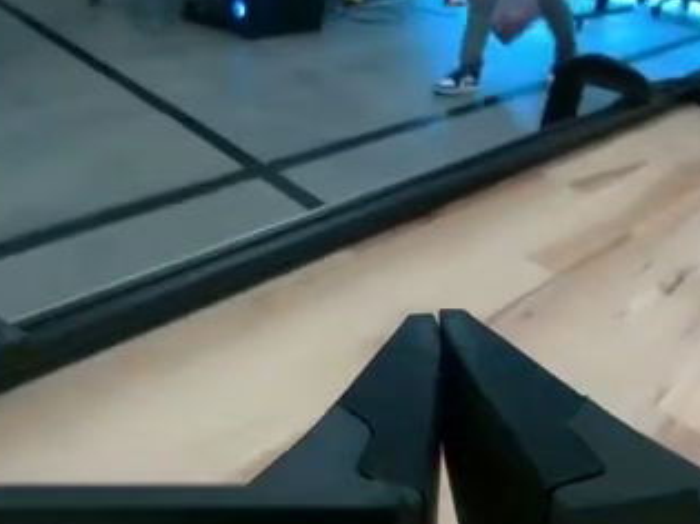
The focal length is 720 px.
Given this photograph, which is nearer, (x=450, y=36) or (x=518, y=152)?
(x=518, y=152)

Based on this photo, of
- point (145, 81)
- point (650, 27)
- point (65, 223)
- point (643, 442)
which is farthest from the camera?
point (650, 27)

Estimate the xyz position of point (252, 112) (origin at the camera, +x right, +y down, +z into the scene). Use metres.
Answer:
(-0.370, -0.573, 2.720)

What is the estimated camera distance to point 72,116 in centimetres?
251.7

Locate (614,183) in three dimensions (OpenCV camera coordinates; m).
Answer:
(0.208, -0.062, 0.558)

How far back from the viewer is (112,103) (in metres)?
2.645

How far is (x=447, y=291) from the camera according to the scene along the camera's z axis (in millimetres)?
413

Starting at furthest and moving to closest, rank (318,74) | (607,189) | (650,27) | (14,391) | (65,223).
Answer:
(650,27), (318,74), (65,223), (607,189), (14,391)

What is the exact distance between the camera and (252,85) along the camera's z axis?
2.939 m

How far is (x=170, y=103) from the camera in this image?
8.849ft

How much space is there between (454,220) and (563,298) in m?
0.098

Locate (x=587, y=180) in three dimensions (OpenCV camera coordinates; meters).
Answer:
(0.186, -0.064, 0.557)

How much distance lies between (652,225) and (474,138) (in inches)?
89.58

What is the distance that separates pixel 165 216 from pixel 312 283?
1.708 metres

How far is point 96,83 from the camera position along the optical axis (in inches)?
109.77

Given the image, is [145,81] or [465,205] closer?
[465,205]

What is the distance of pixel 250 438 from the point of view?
0.309 metres

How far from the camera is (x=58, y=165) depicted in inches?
87.32

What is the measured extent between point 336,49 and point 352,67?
0.814ft

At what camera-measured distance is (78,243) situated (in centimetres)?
188.6

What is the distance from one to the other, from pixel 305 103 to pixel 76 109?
0.852m

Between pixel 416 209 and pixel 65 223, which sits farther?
pixel 65 223

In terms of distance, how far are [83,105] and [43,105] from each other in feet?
0.442
